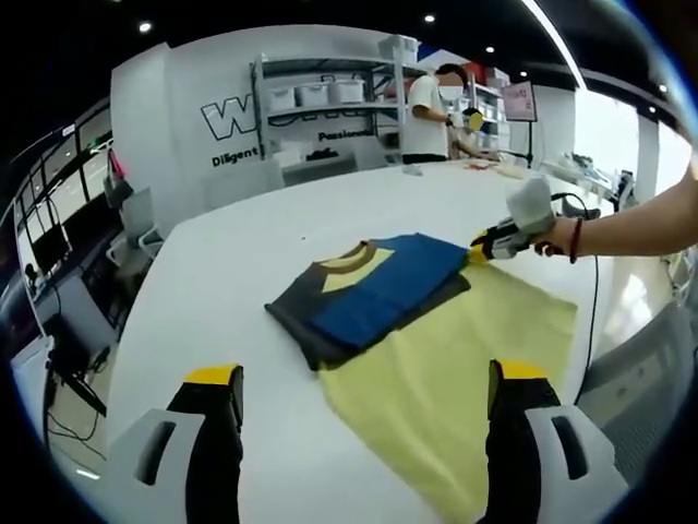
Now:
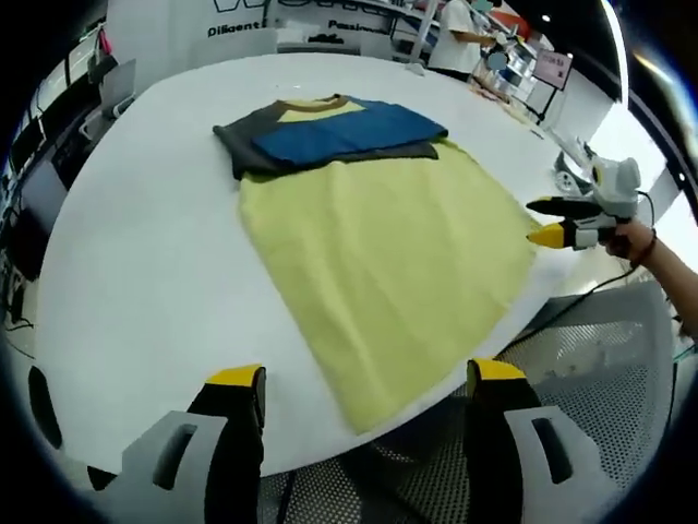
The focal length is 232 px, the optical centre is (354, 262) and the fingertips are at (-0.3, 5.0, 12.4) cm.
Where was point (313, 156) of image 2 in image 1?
[372, 332]
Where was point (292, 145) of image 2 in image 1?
[349, 322]
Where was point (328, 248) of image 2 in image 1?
[409, 416]
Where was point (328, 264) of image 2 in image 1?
[413, 429]
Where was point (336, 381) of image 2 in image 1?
[438, 505]
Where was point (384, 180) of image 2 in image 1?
[435, 334]
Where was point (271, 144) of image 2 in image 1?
[331, 325]
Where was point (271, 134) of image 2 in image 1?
[326, 312]
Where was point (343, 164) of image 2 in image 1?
[398, 331]
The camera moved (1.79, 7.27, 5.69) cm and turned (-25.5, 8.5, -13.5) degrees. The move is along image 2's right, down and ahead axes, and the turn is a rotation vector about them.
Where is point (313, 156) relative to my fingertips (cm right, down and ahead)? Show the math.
Match in image 1: (372, 332)
Lens distortion: too large to triangulate
Estimated depth ≈ 23.5 cm
Right of the camera ≈ -4.5 cm
Down from the camera ≈ -11.6 cm
Offset = (right, down, depth) - fingertips = (-4.5, -11.6, 23.5) - (-0.3, 5.0, 12.4) = (-4.2, -16.6, 11.1) cm
If I closed now, would that point be between the fingertips? no
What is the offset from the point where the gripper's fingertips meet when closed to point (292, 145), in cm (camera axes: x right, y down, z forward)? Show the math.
Match in image 1: (349, 322)
Lens distortion: too large to triangulate
Estimated depth ≈ 24.1 cm
Right of the camera ≈ -7.2 cm
Down from the camera ≈ -13.6 cm
Offset = (right, down, depth) - fingertips = (-7.2, -13.6, 24.1) - (-0.3, 5.0, 12.4) = (-6.9, -18.6, 11.7) cm
If I closed now, would that point be between the fingertips? no
